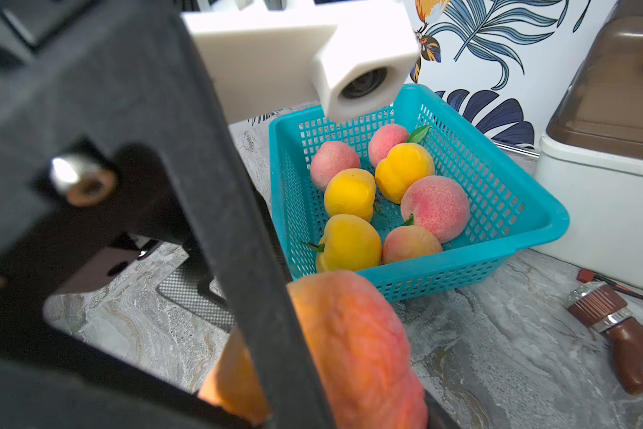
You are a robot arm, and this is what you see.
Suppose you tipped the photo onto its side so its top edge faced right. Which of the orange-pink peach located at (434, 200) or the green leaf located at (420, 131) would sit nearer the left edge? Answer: the orange-pink peach
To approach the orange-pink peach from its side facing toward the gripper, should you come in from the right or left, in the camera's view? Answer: left
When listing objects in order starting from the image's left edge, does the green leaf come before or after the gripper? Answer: after
